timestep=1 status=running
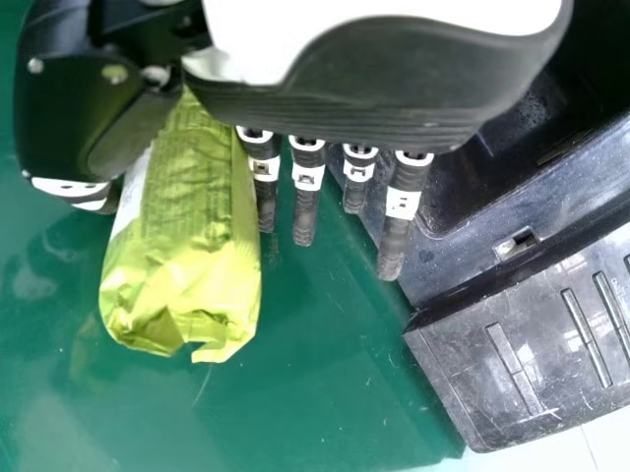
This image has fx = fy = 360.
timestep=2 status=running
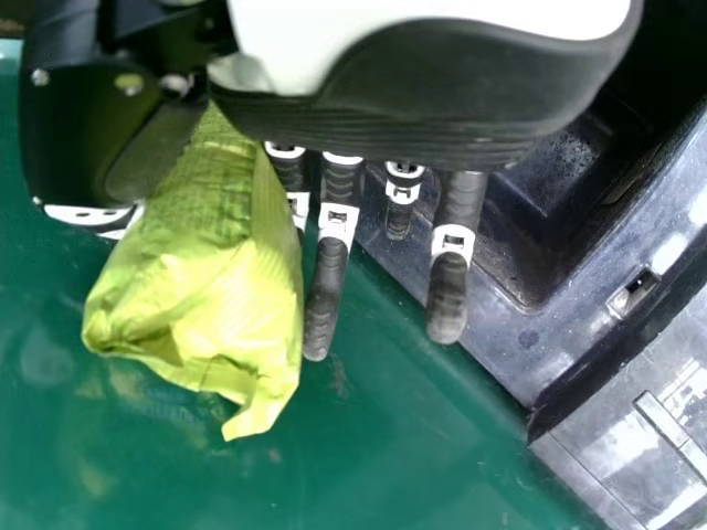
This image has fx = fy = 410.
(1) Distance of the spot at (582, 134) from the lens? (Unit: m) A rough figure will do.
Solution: 0.41m
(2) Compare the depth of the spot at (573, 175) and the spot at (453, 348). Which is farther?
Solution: The spot at (573, 175)
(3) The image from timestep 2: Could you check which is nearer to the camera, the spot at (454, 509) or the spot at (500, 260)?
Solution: The spot at (454, 509)
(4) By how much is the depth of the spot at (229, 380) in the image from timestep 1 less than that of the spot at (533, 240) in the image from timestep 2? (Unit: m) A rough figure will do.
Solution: 0.30m
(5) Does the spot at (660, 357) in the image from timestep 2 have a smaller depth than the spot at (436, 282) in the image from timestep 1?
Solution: Yes
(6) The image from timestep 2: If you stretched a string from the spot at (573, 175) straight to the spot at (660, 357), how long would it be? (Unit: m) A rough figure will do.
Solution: 0.34m
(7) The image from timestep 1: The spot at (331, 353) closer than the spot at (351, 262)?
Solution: Yes
